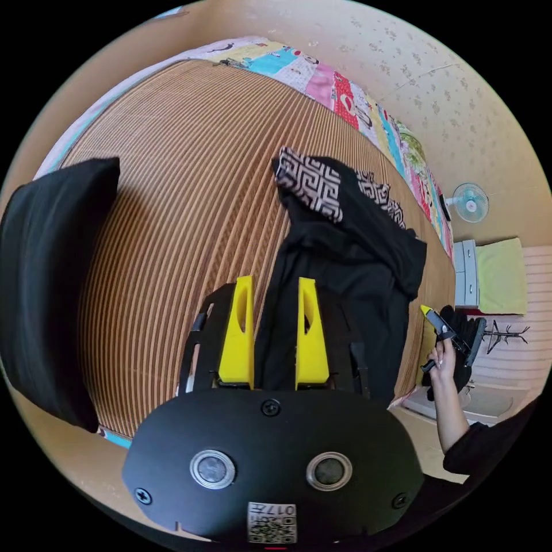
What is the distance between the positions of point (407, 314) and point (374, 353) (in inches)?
7.42

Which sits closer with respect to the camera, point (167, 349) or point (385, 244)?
point (167, 349)

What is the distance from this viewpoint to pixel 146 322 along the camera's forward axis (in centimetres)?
16.0

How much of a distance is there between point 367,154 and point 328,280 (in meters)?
0.453

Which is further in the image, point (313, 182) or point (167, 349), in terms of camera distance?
point (313, 182)

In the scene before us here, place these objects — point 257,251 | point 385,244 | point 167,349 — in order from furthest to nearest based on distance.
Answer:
point 385,244
point 257,251
point 167,349

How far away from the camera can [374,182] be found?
0.355m

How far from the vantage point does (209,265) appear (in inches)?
7.84

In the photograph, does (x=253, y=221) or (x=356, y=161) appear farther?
(x=356, y=161)

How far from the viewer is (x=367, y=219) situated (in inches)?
11.87

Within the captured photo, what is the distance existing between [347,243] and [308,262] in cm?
9.3

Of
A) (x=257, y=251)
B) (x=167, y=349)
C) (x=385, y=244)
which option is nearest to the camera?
(x=167, y=349)

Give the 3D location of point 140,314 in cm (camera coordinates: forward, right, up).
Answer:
(15.6, -17.1, -4.1)

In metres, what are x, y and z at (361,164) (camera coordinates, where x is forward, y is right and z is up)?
(0.350, 0.237, 0.329)

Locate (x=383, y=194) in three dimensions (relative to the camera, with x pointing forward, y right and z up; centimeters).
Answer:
(33.4, 27.6, 22.8)

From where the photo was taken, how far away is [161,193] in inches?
6.60

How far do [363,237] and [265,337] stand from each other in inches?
10.24

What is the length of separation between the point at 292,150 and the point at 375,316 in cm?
37.6

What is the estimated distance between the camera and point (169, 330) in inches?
6.74

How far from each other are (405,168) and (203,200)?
3.151 feet

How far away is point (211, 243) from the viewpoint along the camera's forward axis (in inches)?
7.89

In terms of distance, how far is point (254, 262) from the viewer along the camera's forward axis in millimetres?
227

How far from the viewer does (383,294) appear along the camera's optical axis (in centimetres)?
32.4
